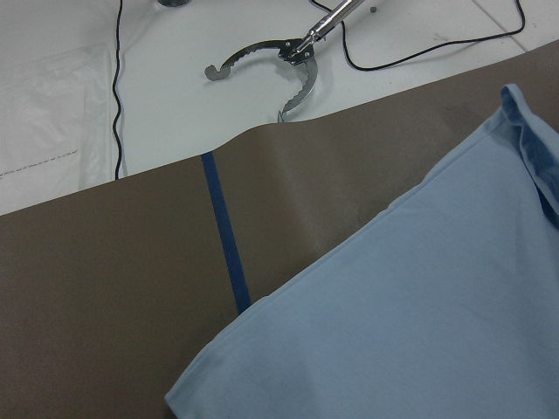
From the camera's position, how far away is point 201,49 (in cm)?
60.1

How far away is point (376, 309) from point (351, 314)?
0.63 inches

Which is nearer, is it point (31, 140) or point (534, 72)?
point (534, 72)

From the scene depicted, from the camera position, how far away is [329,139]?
0.338 meters

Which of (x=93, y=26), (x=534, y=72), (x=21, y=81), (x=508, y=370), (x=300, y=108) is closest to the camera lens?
(x=508, y=370)

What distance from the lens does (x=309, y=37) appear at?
54.0 centimetres

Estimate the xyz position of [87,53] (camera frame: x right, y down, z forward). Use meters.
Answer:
(-0.300, -0.247, 0.632)

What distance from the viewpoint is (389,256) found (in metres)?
0.276

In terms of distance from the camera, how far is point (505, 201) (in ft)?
0.943

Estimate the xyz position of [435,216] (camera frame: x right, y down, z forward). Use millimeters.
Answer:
(110, 3, 288)

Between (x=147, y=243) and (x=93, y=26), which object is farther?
(x=93, y=26)

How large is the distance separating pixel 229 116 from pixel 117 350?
0.335m

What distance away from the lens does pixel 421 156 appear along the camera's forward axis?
31.7 cm

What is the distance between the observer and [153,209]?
324mm

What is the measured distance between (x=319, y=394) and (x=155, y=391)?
10.1cm

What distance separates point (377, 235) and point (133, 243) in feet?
0.597

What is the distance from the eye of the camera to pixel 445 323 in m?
0.248

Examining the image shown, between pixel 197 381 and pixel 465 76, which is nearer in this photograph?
pixel 197 381

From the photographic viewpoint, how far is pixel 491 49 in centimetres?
52.8

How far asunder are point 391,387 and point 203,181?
0.669ft

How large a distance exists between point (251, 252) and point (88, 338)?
4.87 inches

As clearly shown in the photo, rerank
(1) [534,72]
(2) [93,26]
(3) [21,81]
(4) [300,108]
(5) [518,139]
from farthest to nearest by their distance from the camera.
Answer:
(2) [93,26], (3) [21,81], (4) [300,108], (1) [534,72], (5) [518,139]

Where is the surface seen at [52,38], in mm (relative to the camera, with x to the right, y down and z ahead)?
(-375, -286, 667)
